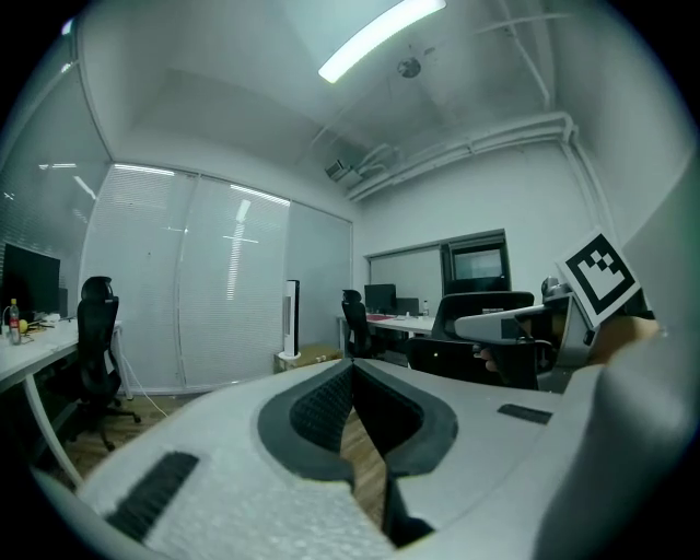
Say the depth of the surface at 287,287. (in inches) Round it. About 70 inches
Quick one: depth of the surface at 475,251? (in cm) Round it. About 192 centimeters
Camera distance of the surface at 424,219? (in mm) About 2205 millimeters
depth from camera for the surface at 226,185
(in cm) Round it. About 152 centimeters
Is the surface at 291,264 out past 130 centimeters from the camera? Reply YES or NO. YES
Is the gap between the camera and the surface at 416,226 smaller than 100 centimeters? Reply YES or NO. NO
